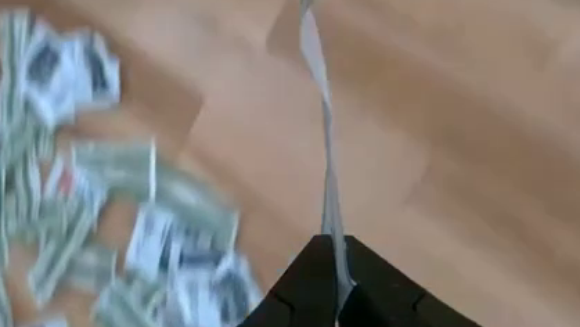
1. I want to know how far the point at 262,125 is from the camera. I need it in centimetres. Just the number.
26.8
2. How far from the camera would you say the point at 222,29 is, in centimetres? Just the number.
28.0
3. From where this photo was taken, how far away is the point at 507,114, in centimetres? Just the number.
21.4
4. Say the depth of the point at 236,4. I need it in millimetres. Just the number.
276
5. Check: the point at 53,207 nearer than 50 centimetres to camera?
yes
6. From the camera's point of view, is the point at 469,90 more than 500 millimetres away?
no
